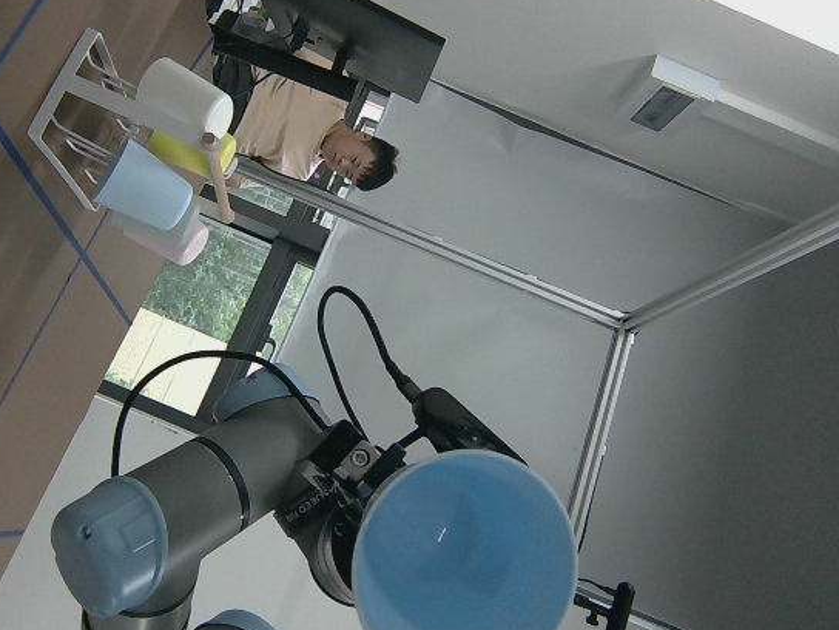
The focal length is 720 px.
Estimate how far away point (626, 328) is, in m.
1.434
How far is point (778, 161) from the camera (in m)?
2.716
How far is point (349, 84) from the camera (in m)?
1.254
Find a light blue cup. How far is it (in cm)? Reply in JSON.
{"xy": [141, 189], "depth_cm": 72.2}
